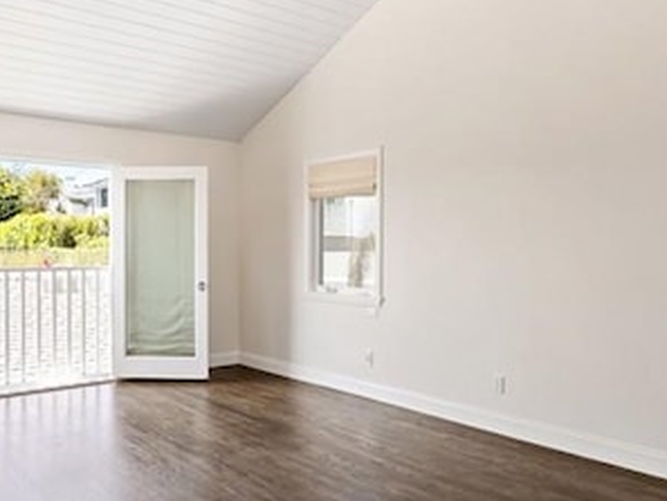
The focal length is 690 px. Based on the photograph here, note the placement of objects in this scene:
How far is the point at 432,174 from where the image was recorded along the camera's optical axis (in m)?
4.94

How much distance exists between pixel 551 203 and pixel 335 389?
8.00 ft

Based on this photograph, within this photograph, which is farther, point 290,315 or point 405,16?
point 290,315

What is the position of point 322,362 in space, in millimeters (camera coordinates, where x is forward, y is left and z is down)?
(5911, 107, 974)

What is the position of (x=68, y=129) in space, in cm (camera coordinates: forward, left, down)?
(585, 229, -104)

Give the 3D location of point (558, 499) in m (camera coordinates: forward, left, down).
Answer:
(3.36, -1.08, 1.21)

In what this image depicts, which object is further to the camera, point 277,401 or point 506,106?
point 277,401

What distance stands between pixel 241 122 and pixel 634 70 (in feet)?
12.3

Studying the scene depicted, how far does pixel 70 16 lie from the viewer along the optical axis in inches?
177

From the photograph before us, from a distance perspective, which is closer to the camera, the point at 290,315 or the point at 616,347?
the point at 616,347

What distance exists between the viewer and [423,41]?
16.4 ft

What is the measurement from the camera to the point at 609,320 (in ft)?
12.9

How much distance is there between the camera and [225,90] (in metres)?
5.96

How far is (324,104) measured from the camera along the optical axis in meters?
5.91

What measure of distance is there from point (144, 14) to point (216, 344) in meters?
3.31

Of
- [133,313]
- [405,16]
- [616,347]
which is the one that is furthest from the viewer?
[133,313]

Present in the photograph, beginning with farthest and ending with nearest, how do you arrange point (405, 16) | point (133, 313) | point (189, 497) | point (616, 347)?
point (133, 313)
point (405, 16)
point (616, 347)
point (189, 497)

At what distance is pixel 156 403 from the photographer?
5.21m

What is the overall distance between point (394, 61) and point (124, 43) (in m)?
1.98

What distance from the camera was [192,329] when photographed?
625 centimetres

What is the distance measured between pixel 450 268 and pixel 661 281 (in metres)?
1.42

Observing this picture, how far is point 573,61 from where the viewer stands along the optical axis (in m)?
4.09

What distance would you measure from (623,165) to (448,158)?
4.13 feet
